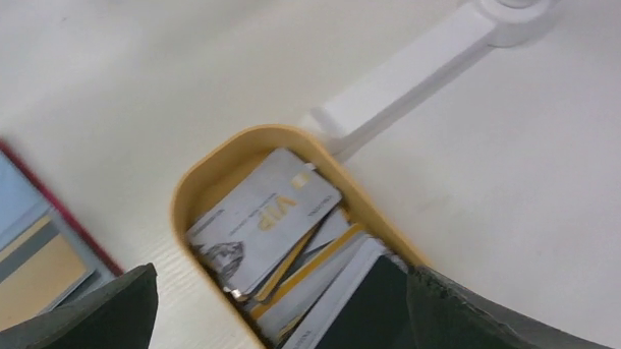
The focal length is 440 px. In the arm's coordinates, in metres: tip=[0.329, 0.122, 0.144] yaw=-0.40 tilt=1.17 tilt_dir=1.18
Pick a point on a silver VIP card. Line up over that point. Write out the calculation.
Silver VIP card: pixel (249, 231)
Going straight down, the gripper lands at: (283, 305)
Error right in the image ≈ -0.021 m
Error up in the image ≈ 0.044 m
Image right, in the arm's axes = (cos(yaw), sin(yaw)) = (cos(-0.40), sin(-0.40)) = (0.921, -0.389)
Image up, in the arm's axes = (-sin(yaw), cos(yaw)) = (0.389, 0.921)
Move = error right × image right + error up × image up = -0.021 × (0.921, -0.389) + 0.044 × (0.389, 0.921) = (-0.002, 0.049) m
New position = tip + move = (0.329, 0.122) + (-0.002, 0.049) = (0.327, 0.171) m
Length of the move = √((-0.002)² + 0.049²) = 0.049 m
Lined up already (within 0.02 m)? 0.049 ≥ 0.02, so no
